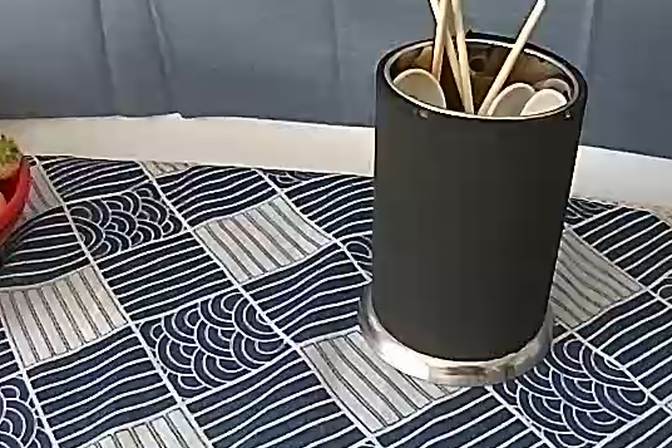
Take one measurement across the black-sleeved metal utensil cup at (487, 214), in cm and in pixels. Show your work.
Actual size ≈ 9.8 cm
Endpoints: (374, 207), (563, 220)
Size in the image = √((563 - 374)² + (220 - 207)²) = 189 px
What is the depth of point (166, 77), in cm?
64.2
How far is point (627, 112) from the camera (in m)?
0.586
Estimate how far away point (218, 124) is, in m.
0.662
